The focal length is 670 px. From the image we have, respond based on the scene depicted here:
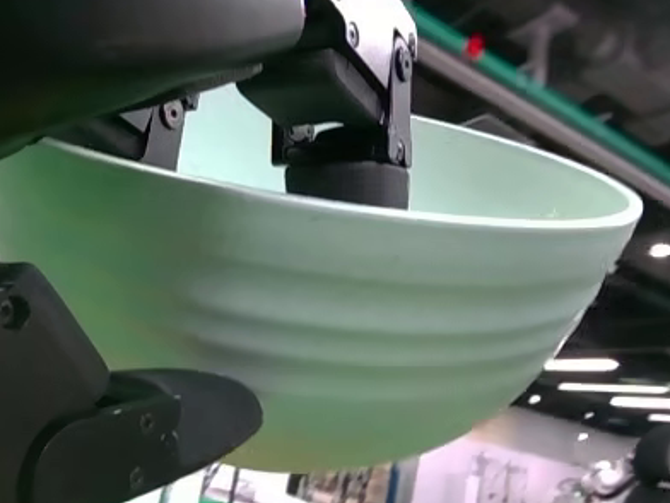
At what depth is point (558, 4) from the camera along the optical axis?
3.857m

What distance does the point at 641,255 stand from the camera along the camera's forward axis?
5.541 m

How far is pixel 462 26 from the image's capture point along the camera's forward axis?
419.9cm

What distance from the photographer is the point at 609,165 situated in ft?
13.695

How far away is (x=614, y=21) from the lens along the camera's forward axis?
12.516ft

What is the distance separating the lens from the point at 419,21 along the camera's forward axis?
3.472 metres

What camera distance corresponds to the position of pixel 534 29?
4.047 m

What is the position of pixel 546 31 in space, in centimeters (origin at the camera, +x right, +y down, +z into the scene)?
(127.0, -132.5, 400.4)

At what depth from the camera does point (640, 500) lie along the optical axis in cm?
190.4

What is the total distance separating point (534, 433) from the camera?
5.935 m

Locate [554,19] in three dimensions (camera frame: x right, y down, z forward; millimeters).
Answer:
(1303, -1378, 3945)
